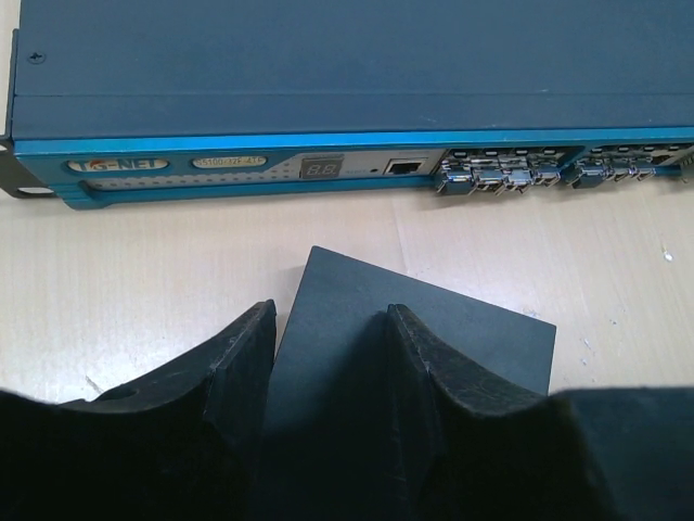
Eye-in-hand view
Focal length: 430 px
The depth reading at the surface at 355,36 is 15.7 cm.
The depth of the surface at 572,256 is 19.9 cm.
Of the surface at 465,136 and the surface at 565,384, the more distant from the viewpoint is the surface at 565,384.
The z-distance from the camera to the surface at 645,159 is 19.6 cm.
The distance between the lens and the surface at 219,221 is 17.3 cm.
